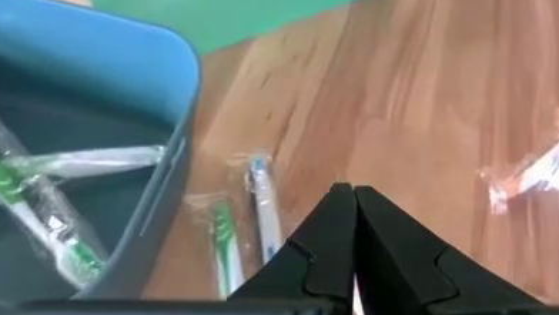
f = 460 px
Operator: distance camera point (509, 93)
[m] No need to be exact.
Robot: approximately 0.32 m
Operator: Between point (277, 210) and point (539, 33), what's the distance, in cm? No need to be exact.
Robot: approximately 27 cm
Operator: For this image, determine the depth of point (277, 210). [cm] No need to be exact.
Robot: approximately 26 cm
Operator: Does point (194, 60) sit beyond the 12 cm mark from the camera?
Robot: yes
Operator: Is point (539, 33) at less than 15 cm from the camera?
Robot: no
